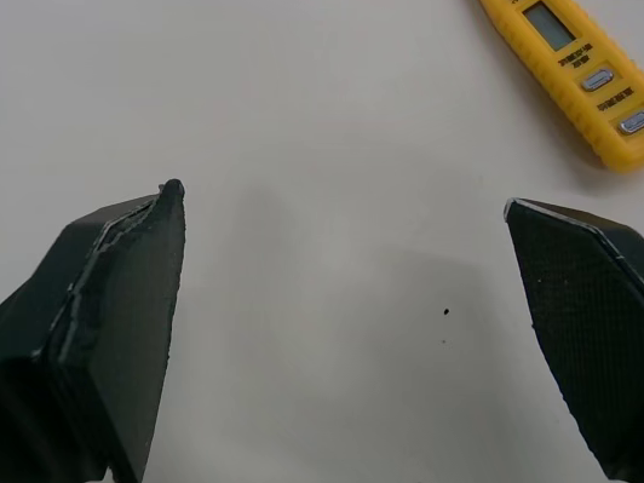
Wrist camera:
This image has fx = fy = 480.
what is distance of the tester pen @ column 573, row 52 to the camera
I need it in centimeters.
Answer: roughly 13.4 cm
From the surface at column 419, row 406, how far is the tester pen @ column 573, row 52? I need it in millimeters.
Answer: roughly 108 mm
